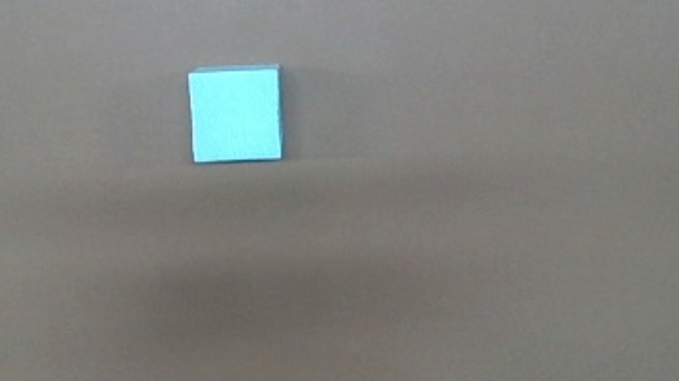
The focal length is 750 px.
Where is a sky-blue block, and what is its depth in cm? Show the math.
Location: (235, 101)
Endpoints: (233, 66), (237, 160)
Size in the image = sqrt((237 - 233)**2 + (160 - 66)**2) = 94 px
True size ~ 6.2 cm
Distance from the camera = focal length * true size / size in the image = 750 * 6.2 / 94 = 49.5 cm
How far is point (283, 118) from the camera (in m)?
0.54
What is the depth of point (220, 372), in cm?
57.3
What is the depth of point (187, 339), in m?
0.57
